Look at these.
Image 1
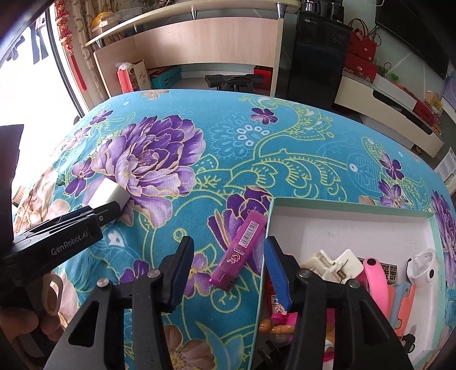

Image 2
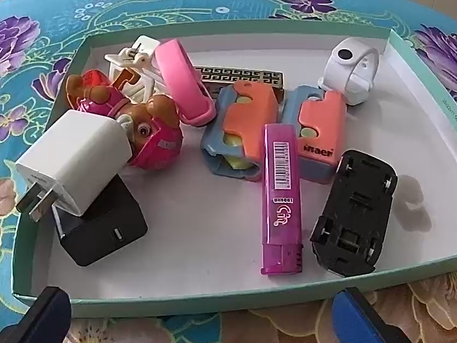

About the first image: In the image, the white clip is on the right.
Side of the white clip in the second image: left.
